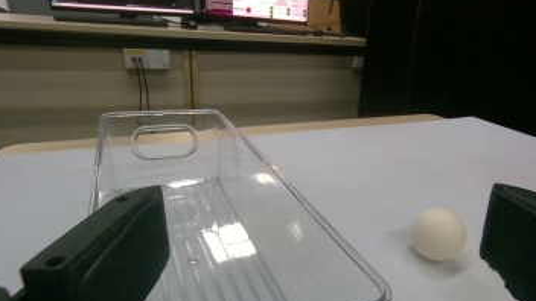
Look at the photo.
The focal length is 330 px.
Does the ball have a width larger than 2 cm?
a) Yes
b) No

a) Yes

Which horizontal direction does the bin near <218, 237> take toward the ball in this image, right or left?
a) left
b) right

b) right

